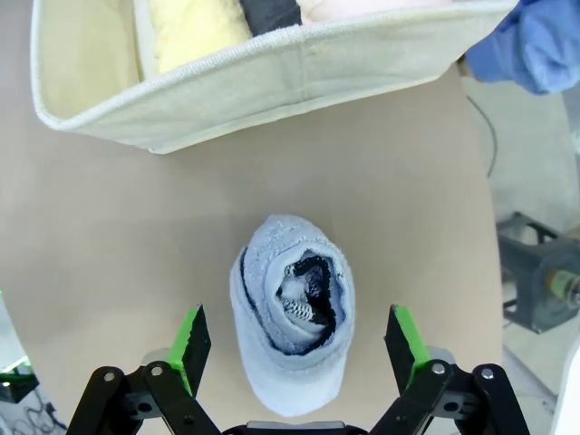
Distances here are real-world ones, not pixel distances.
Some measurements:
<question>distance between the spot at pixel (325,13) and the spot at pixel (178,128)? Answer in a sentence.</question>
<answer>The distance from the spot at pixel (325,13) to the spot at pixel (178,128) is 12.0 cm.</answer>
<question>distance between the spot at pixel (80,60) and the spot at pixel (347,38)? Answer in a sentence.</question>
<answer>The distance from the spot at pixel (80,60) to the spot at pixel (347,38) is 17.9 cm.</answer>
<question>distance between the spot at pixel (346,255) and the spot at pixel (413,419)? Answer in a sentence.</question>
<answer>The distance from the spot at pixel (346,255) to the spot at pixel (413,419) is 21.6 cm.</answer>
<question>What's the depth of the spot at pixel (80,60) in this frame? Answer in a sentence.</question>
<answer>The picture puts the spot at pixel (80,60) at a depth of 17.5 cm.</answer>
